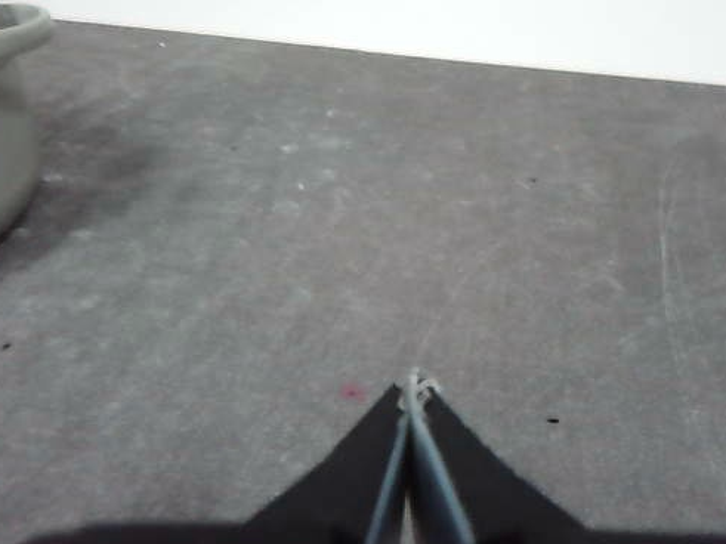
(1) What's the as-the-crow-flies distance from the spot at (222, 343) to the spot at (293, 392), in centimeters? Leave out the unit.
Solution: 4.8
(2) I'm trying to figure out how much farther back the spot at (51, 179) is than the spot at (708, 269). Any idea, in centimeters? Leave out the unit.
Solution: 6.8
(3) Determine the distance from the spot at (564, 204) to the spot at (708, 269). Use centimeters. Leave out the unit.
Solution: 10.3
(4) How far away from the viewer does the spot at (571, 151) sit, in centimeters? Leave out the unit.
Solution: 52.0
